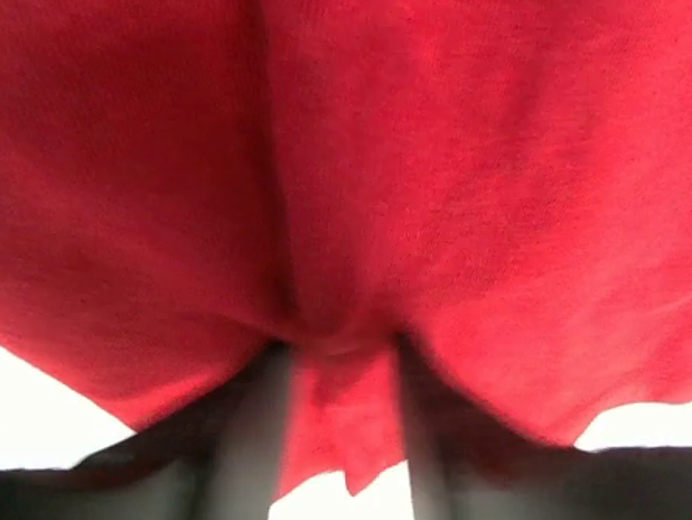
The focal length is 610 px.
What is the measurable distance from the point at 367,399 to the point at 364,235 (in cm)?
6.8

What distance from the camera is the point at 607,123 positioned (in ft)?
0.32

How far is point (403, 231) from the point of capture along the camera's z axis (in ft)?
0.35

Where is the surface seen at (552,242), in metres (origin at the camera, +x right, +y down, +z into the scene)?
(0.041, -0.004, 0.118)

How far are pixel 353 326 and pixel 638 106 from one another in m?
0.07

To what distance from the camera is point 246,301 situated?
0.11 metres

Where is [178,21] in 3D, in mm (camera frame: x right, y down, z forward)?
(-20, -28, 73)

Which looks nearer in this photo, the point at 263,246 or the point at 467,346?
the point at 263,246

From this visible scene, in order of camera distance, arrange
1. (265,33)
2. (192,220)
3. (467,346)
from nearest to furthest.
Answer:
(265,33) < (192,220) < (467,346)

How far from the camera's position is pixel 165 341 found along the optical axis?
0.12 meters

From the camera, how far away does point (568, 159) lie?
0.10 meters

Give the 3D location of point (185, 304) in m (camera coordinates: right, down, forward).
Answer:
(-0.030, 0.008, 0.114)

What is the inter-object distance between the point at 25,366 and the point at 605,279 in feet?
0.43

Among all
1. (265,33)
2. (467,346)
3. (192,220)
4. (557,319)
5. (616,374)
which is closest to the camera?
(265,33)

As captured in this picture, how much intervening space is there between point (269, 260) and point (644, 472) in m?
0.07

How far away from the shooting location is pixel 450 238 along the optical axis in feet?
0.36

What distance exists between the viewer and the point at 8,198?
0.09 m

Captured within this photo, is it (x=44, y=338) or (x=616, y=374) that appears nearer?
(x=44, y=338)

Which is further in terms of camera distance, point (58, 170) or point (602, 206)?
point (602, 206)

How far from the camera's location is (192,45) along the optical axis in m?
0.08

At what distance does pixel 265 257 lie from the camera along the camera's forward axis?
4.19 inches

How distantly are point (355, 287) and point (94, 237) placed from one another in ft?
0.15
